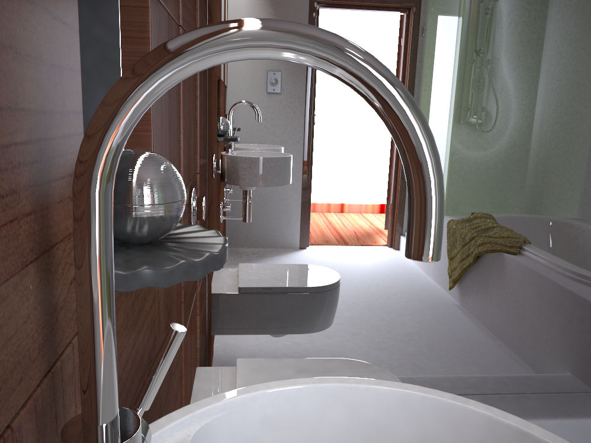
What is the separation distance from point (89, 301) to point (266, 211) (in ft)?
4.73

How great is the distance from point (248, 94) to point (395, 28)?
498 millimetres

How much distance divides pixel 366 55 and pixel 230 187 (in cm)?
144

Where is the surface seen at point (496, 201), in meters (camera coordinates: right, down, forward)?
(0.68, -0.07, 1.77)

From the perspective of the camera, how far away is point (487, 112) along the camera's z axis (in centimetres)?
170

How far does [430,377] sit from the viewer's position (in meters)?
1.89

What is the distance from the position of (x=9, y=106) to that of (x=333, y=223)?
1485mm

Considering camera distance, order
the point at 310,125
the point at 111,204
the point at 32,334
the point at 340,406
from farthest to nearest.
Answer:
the point at 310,125 → the point at 340,406 → the point at 32,334 → the point at 111,204

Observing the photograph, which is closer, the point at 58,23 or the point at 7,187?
the point at 7,187

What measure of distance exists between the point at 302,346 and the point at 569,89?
1.23 meters

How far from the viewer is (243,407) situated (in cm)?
48

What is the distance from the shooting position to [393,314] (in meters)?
1.82

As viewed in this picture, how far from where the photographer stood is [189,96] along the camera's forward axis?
116 centimetres

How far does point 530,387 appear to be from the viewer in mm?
1937

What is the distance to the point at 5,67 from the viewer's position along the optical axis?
0.88 ft

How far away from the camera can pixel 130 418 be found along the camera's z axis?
0.29 meters

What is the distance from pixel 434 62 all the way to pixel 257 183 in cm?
67

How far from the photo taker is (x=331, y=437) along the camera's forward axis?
1.70 feet

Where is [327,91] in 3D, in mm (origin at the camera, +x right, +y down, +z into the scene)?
(101, -407, 1638)

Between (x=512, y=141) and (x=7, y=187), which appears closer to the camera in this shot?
(x=7, y=187)

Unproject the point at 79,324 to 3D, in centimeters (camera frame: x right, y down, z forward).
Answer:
(-11, 5, 27)

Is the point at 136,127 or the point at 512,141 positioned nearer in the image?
the point at 136,127

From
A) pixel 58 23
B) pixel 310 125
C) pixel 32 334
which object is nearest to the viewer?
pixel 32 334
